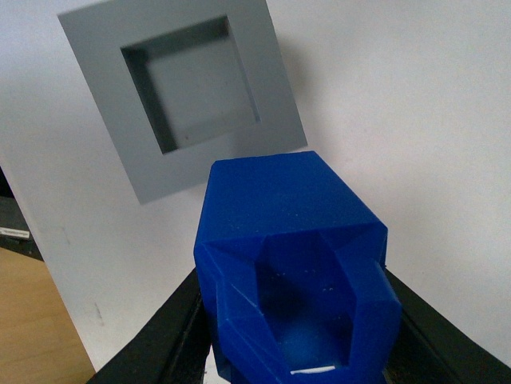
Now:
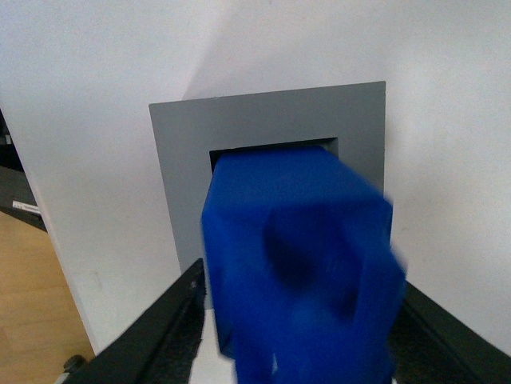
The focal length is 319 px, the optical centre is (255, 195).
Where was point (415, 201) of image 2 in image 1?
[349, 136]
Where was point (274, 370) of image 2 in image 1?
moved
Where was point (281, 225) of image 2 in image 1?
moved
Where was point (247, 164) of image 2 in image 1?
moved
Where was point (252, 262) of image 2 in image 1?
moved
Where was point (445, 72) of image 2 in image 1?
[355, 17]
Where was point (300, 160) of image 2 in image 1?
moved
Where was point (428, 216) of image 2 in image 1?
[363, 149]
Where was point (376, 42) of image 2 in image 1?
out of view
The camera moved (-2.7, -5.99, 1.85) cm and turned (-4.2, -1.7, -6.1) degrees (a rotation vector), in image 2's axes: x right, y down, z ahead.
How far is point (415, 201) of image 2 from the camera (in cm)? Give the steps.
Match in image 1: (349, 136)
Lens distortion: small
With the camera's turn undone = (349, 136) rotated by (4.2, 1.7, 6.1) degrees = (368, 122)
Parallax in y = 122 - 201 = -79 px
Pixels from centre = 122 - 195 = -73 px
Depth = (focal length * move down - pixels from centre * move ahead) / parallax = (319 * (-5.99) - (-73) * 1.85) / (-79) = (-1910.81 - (-135.05)) / (-79) = -1775.76 / (-79) = 22.5 cm
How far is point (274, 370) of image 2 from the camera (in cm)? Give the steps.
Match in image 1: it moved, so can't triangulate
Depth by eye ~ 6.4 cm
